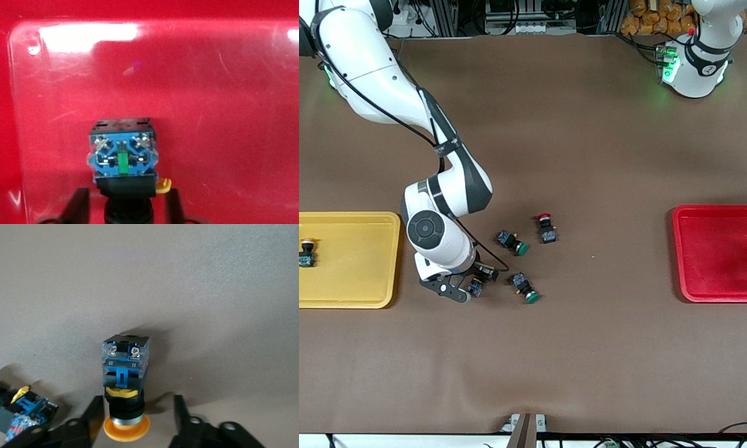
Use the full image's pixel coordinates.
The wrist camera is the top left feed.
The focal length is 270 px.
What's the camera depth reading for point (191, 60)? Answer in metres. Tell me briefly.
0.160 m from the camera.
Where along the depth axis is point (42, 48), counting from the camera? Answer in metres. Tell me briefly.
It's about 0.157 m away.
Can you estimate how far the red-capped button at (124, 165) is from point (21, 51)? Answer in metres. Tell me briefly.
Just about 0.090 m.
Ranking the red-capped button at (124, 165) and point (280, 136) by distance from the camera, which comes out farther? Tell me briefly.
That's point (280, 136).
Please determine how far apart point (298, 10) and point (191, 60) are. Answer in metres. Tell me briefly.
approx 0.062 m
